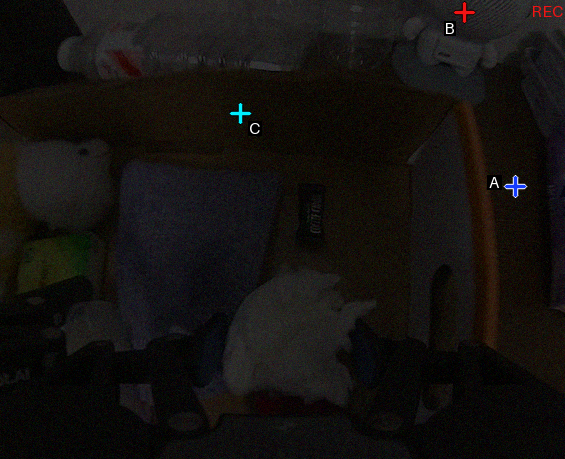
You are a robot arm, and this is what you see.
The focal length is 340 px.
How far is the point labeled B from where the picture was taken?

15.6 cm

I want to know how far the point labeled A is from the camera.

20.2 cm

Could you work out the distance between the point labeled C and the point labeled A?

19.4 cm

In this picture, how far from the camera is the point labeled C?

18.1 cm

